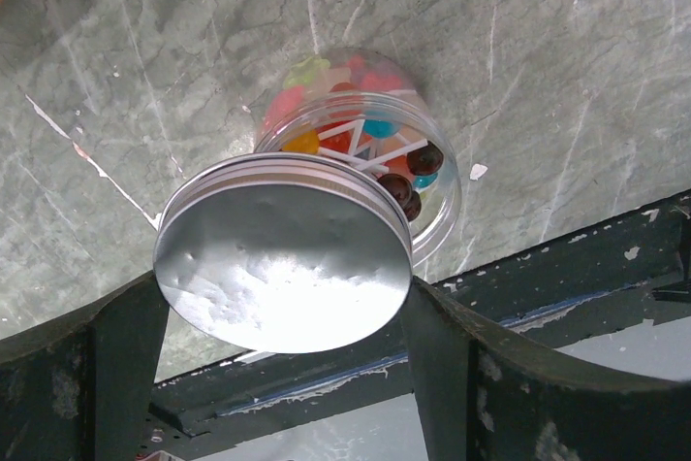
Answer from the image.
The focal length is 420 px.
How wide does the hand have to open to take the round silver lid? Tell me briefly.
Just about 3.0 inches.

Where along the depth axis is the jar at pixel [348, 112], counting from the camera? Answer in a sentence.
It's roughly 5.7 inches from the lens.

